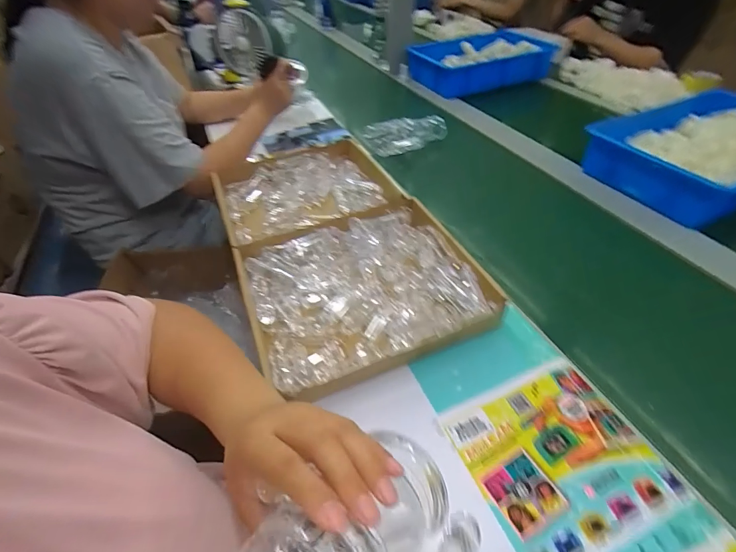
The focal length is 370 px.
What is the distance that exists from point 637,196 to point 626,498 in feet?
1.90

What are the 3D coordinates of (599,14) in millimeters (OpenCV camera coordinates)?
(927, -1047, 1496)

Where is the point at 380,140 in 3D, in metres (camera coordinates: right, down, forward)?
(0.031, -0.327, 0.899)

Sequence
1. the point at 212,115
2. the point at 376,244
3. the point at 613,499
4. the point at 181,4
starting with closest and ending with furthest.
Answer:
the point at 613,499, the point at 376,244, the point at 212,115, the point at 181,4

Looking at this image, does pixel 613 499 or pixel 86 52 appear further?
pixel 86 52

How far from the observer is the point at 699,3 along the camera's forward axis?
3.662ft

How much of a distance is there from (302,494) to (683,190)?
766mm

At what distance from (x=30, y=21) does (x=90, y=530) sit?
831 mm

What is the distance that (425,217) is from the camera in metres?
0.62

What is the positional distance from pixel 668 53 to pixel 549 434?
1.43m

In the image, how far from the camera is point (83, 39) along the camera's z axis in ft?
2.02

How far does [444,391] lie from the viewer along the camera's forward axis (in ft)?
1.47

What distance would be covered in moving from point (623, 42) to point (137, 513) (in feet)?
5.62

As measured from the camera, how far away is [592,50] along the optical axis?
4.207 feet

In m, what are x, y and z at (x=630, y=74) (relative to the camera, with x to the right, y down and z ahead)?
(0.803, -0.617, 1.144)

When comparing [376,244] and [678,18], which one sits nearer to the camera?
[376,244]

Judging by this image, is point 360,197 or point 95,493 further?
point 360,197

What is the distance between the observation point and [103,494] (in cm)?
22.6

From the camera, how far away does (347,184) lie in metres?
0.73

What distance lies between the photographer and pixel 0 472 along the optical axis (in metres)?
0.20

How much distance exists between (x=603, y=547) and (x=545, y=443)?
94mm

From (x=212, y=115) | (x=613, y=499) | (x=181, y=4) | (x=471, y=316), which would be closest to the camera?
(x=613, y=499)

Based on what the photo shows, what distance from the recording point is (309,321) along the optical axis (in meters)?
0.51
